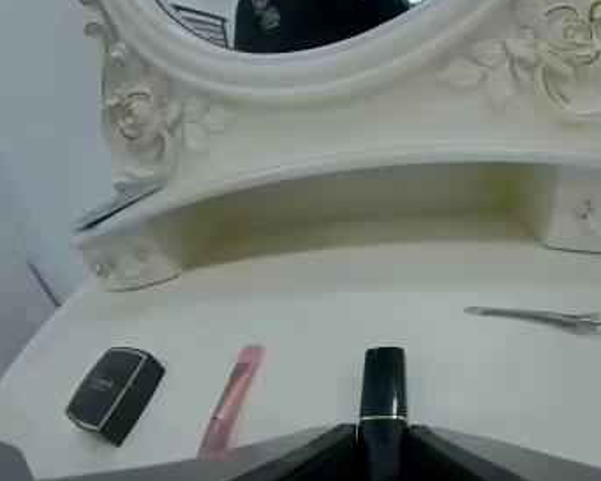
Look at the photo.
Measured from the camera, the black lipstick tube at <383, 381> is 0.104 m away.
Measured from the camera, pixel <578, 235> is 0.141 m away.
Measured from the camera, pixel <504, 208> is 0.242 m away.
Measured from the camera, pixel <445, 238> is 0.225 m away.
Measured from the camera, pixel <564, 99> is 0.179 m away.
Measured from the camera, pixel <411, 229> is 0.256 m away.
